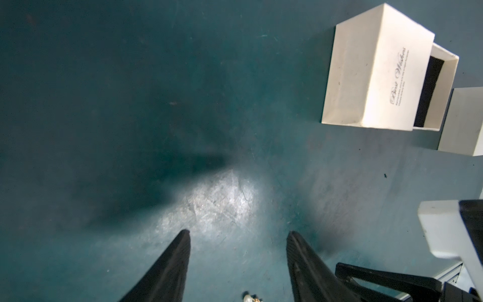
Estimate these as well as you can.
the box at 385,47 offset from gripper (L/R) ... 10.5cm right
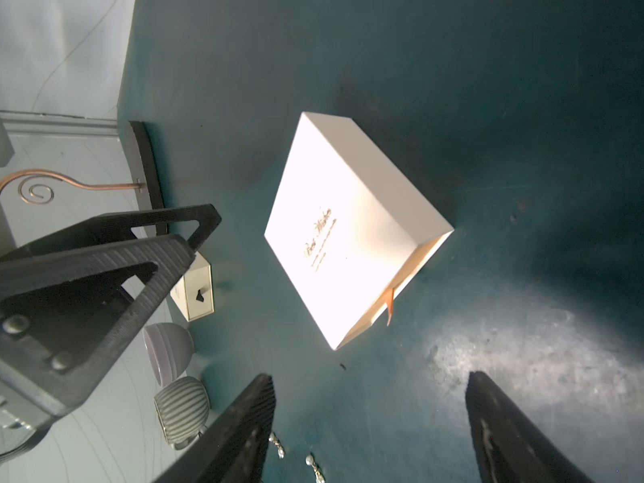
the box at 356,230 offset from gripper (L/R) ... 0.3cm left
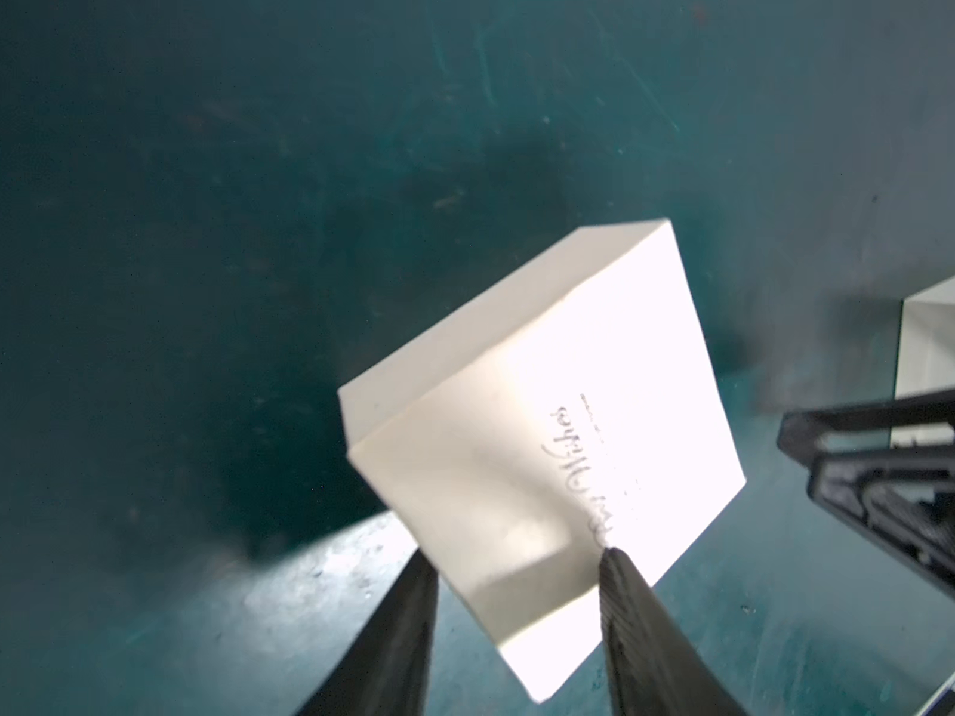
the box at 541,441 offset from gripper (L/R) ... 0.4cm right
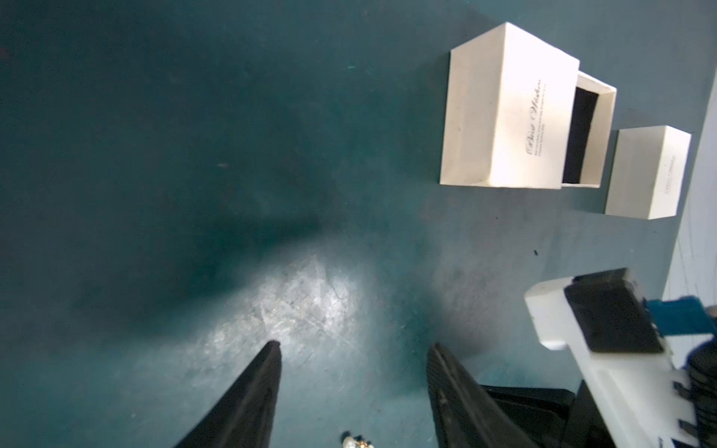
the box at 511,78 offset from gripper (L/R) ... 8.3cm right
